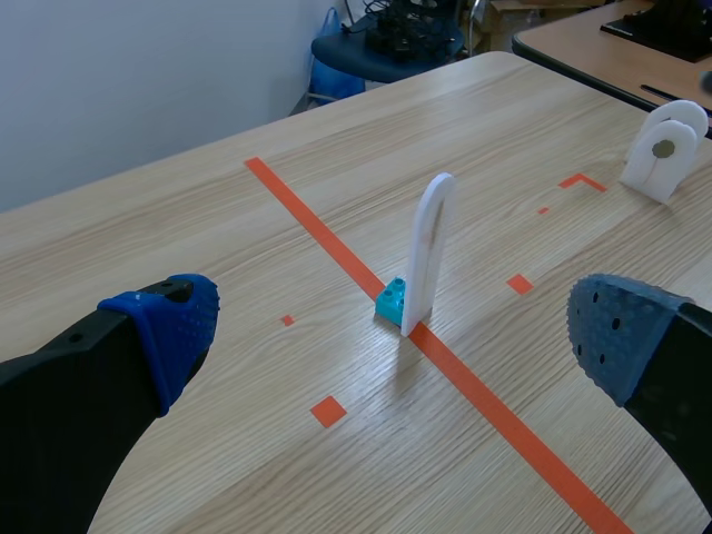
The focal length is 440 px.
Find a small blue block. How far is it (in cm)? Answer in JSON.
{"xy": [389, 303], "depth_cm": 36.3}
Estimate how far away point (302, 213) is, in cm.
45.4
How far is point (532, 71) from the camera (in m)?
0.685
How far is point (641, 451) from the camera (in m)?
0.303
